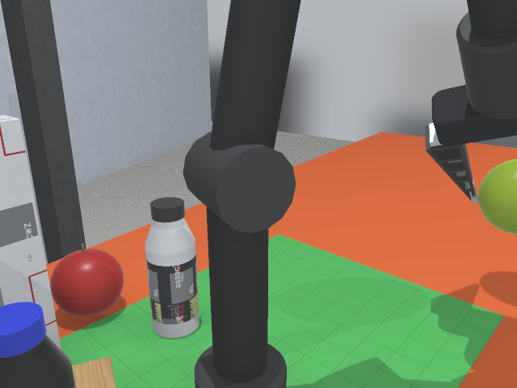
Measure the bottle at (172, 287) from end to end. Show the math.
Actual size ~ 13.3 cm
Opposite edges: (166, 197), (176, 337)
Apparent size = sqrt((176 - 166)**2 + (337 - 197)**2) = 140 px
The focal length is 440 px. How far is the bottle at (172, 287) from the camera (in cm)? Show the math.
Distance from the camera = focal length * actual size / apparent size = 440 * 13.3 / 140 = 41.8 cm
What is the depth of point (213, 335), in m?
0.312
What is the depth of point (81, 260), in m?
0.426
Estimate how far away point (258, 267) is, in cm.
28.7
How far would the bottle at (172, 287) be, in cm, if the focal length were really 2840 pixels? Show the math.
Distance from the camera = focal length * actual size / apparent size = 2840 * 13.3 / 140 = 269.8 cm
